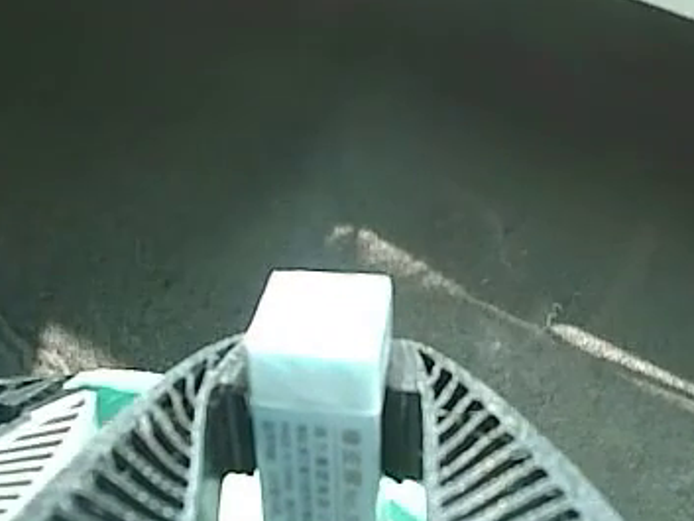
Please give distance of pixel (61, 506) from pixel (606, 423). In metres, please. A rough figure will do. 0.29 m
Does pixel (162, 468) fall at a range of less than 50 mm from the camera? no
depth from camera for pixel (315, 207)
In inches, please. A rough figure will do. 17 in
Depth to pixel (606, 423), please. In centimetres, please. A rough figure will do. 35 cm
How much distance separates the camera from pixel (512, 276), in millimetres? 393 mm
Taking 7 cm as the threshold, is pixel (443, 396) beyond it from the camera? yes
